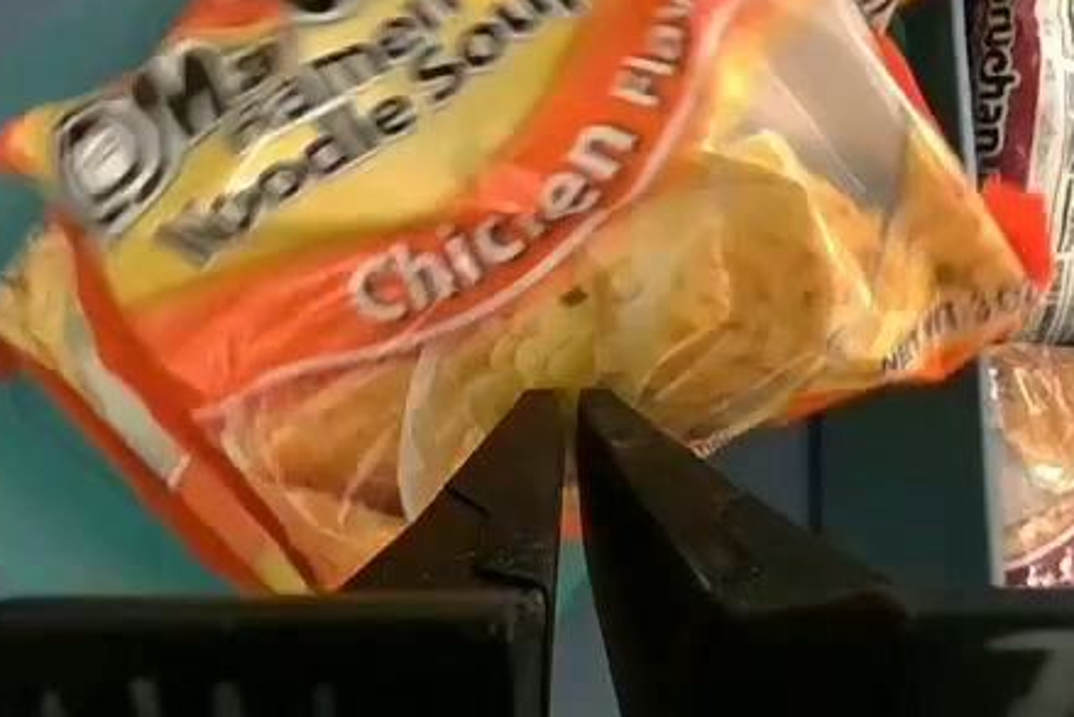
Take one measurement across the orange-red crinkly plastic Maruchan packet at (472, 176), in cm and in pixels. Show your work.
Actual size: about 12.3 cm
Edges: (64, 318), (875, 37)
Apparent size = sqrt((875 - 64)^2 + (318 - 37)^2) = 858 px
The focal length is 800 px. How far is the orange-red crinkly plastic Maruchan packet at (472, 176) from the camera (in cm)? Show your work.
Distance = focal length * actual size / apparent size = 800 * 12.3 / 858 = 11.5 cm
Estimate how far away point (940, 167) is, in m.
0.109
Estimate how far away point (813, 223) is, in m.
0.104
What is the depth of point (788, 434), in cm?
20.9
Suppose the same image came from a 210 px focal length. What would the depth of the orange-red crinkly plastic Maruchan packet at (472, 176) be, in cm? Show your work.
Distance = focal length * actual size / apparent size = 210 * 12.3 / 858 = 3.0 cm
